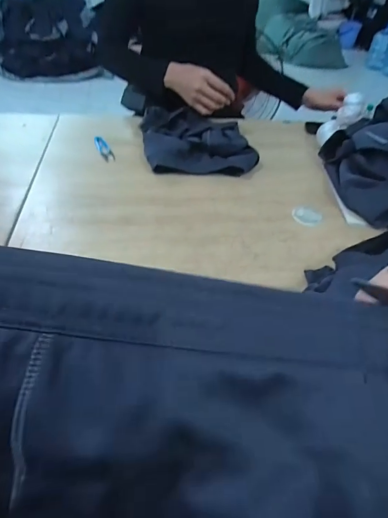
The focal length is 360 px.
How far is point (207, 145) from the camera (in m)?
0.905
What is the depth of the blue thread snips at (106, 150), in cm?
93.6
